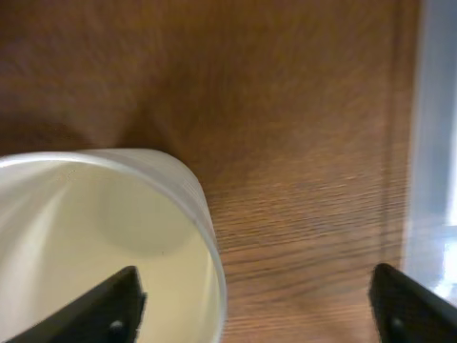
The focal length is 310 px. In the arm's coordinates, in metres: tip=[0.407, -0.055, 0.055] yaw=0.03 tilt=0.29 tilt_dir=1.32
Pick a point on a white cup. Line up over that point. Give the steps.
White cup: at (67, 215)
Going straight down, the gripper lands at: (247, 213)
Error right in the picture ≈ -0.088 m
Error up in the picture ≈ 0.002 m
Picture right, in the arm's axes = (cos(yaw), sin(yaw)) = (cos(0.03), sin(0.03)) = (1.000, 0.030)
Picture up, in the arm's axes = (-sin(yaw), cos(yaw)) = (-0.030, 1.000)
Move = error right × picture right + error up × picture up = -0.088 × (1.000, 0.030) + 0.002 × (-0.030, 1.000) = (-0.088, -0.001) m
New position = tip + move = (0.407, -0.055) + (-0.088, -0.001) = (0.319, -0.056) m
Length of the move = √((-0.088)² + (-0.001)²) = 0.088 m
Lined up before moving (within 0.02 m)? 0.088 ≥ 0.02, so no
